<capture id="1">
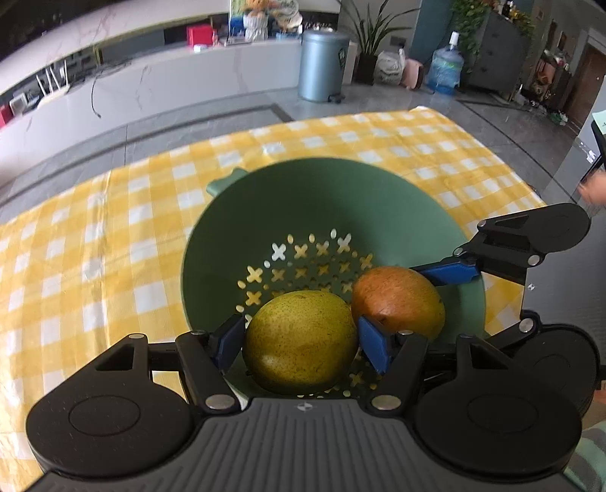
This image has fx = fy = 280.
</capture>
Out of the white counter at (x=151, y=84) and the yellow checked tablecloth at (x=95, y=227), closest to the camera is the yellow checked tablecloth.
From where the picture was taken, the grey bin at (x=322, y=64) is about 123.0 centimetres away.
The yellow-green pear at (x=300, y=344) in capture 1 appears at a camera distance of 12.9 centimetres.
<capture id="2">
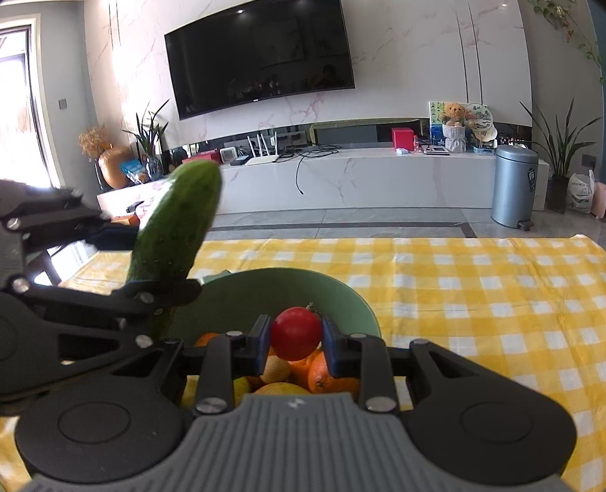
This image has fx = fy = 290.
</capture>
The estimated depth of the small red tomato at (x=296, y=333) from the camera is 12.1 centimetres.
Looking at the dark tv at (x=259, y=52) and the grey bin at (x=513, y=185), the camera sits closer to the grey bin.
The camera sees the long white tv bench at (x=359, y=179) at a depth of 157.7 centimetres.
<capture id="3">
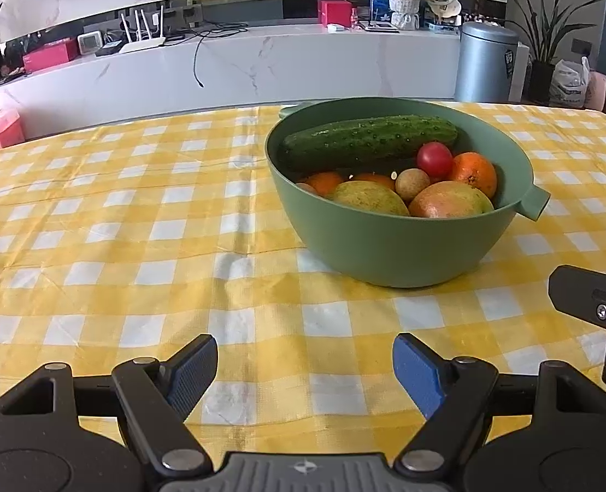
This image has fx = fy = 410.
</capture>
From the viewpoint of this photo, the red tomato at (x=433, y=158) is 30.3 centimetres away.
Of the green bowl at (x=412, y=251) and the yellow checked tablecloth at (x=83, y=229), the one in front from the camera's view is the green bowl.
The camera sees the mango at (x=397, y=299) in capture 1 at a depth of 16.1 centimetres.
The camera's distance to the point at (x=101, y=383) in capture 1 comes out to 5.6 centimetres.
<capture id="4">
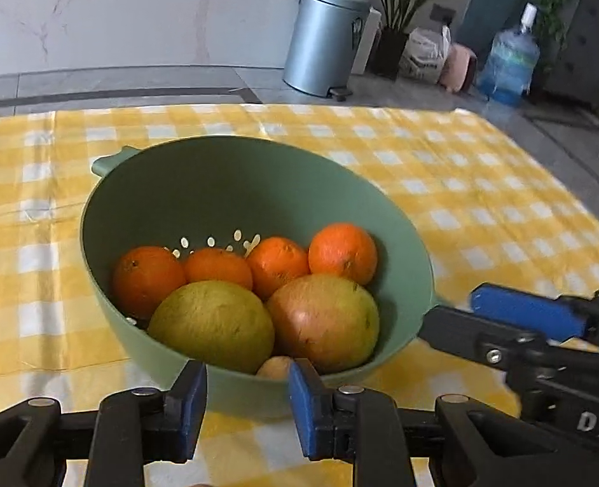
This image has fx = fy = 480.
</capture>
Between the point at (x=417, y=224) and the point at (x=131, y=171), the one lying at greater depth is the point at (x=417, y=224).
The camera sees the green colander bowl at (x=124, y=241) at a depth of 27.8 centimetres.
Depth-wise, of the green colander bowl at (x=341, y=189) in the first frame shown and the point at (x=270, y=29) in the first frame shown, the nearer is the green colander bowl at (x=341, y=189) in the first frame shown.
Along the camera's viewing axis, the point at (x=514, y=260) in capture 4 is 45.2 centimetres out.
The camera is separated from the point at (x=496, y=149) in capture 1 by 144.1 centimetres.
